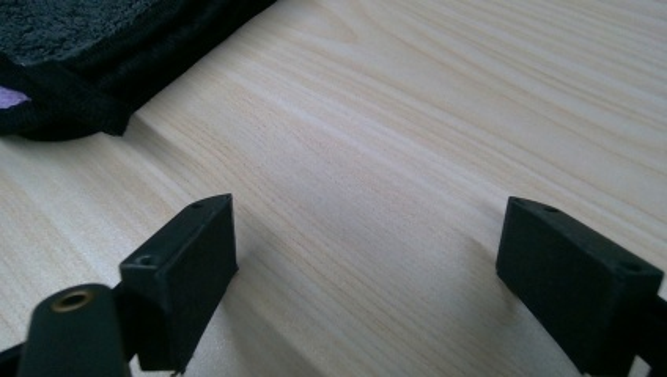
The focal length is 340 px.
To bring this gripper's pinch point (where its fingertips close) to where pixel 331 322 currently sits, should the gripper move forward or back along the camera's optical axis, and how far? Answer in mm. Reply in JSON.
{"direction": "back", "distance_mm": 19}

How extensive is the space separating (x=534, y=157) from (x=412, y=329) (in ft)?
0.248

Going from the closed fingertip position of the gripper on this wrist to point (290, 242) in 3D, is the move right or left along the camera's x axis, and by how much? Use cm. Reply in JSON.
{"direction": "left", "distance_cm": 2.2}

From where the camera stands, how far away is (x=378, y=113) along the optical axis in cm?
13.1

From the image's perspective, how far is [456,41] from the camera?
0.152 m

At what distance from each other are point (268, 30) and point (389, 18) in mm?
57

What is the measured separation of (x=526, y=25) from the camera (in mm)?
157

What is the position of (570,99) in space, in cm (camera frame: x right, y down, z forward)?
(9.4, -3.5, 13.5)

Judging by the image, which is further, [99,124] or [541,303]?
[99,124]

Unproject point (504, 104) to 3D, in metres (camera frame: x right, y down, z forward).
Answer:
(0.067, -0.033, 0.134)

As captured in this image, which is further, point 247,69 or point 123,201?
point 247,69

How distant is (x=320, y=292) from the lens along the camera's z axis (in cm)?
9.7

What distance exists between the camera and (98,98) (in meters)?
0.119

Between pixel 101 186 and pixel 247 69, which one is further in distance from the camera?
pixel 247 69

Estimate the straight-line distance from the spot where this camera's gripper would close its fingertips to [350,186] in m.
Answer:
0.008

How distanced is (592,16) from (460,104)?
0.303 feet

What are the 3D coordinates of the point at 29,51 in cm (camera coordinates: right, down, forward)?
(-12.5, -5.6, 13.9)

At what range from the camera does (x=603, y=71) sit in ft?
0.469

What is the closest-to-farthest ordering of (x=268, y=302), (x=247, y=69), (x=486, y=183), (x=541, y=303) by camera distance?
(x=541, y=303)
(x=268, y=302)
(x=486, y=183)
(x=247, y=69)

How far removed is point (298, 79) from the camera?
140 millimetres

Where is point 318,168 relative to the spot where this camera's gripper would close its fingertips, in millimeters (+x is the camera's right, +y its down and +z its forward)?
(-14, -13, 6)

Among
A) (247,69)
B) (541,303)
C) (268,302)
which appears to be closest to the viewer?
(541,303)

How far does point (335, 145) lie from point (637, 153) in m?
0.109

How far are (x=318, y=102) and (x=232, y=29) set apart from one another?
0.060m

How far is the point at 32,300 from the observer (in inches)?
3.74

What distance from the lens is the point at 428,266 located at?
0.101 metres

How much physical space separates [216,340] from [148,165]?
0.212ft
